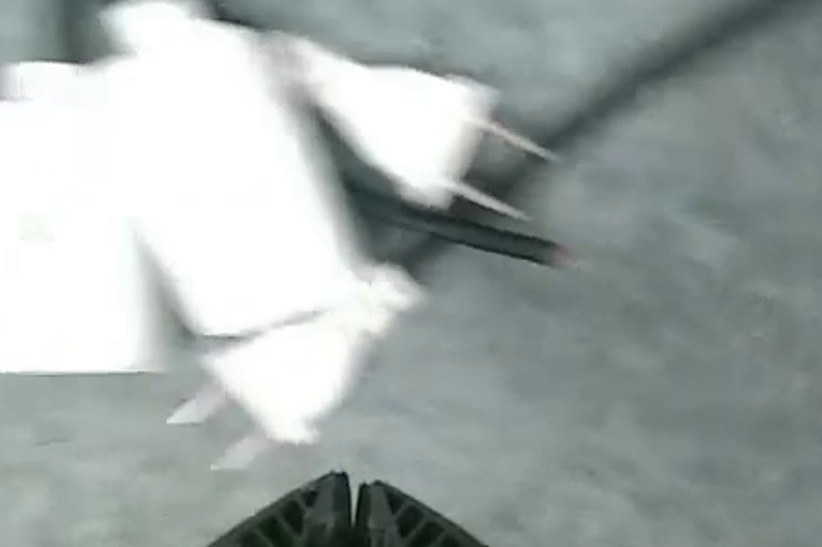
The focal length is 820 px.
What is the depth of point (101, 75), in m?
0.14
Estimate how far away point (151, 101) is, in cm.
14.2
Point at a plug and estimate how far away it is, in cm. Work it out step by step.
Location: (420, 123)
Edges: (395, 185), (422, 71)
Span in pixels = √((422 - 395)² + (185 - 71)²) = 117 px
Actual span ≈ 2.1 cm
Depth = focal length × actual span / span in pixels = 820 × 2.1 / 117 = 14.7 cm
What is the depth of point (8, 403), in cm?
17.5
